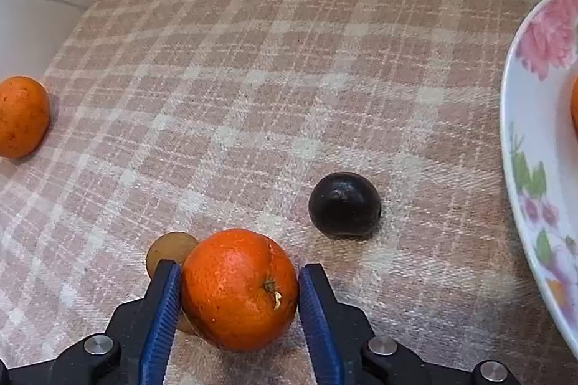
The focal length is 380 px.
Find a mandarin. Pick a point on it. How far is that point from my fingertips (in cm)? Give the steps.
Where the fingertips would meet: at (238, 280), depth ~ 12.9 cm
Mandarin: at (239, 290), depth ~ 11.1 cm
Ahead = object depth - fingertip depth = 11.1 - 12.9 = -1.8 cm
Right of the fingertips ~ 0.0 cm
Down from the fingertips ~ -0.2 cm
Total distance = sqrt(ahead**2 + right**2 + down**2) = sqrt((-1.8)**2 + 0.0**2 + (-0.2)**2) = 1.8 cm
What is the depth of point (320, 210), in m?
0.138
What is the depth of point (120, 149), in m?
0.235
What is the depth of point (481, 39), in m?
0.151
